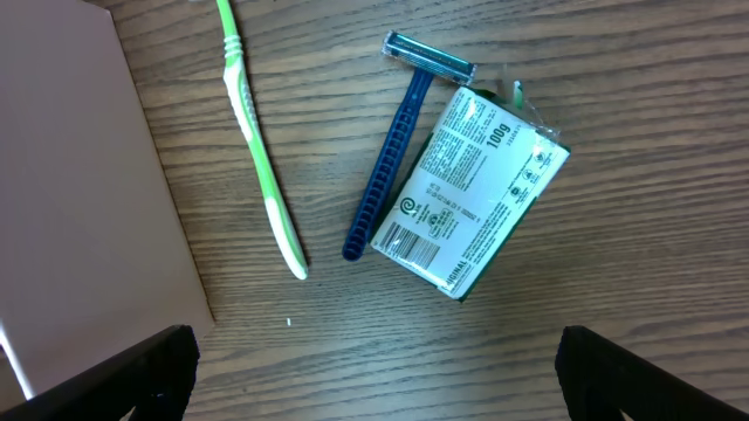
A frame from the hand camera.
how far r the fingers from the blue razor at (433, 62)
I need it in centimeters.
I'd put it at 13.1 cm.

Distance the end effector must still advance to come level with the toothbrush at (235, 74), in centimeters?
12.7 cm forward.

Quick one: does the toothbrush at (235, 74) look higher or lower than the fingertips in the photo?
In the photo, the toothbrush at (235, 74) appears higher than the fingertips.

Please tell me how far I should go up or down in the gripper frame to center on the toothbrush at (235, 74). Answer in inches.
In gripper coordinates, the vertical correction needed to align with the toothbrush at (235, 74) is 2.1 in up.

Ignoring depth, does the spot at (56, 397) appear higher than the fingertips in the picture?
No.

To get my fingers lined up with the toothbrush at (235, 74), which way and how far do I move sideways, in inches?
2.7 in to the left to line up with the toothbrush at (235, 74).

